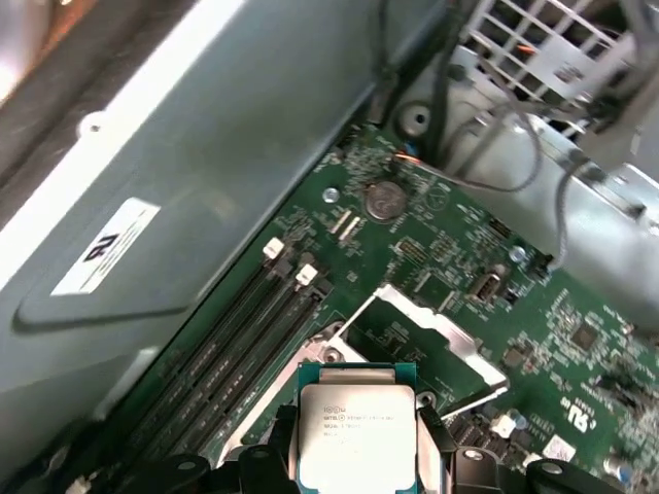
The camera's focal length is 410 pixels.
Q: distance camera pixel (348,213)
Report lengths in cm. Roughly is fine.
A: Maybe 21cm.
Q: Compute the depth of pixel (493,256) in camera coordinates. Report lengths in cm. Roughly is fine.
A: That's 21cm.
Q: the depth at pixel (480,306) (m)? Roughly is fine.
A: Somewhere near 0.21m.
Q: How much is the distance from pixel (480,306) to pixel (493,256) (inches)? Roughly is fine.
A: It comes to 1in.
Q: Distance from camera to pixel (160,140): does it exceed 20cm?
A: No
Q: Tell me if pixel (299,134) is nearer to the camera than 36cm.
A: Yes
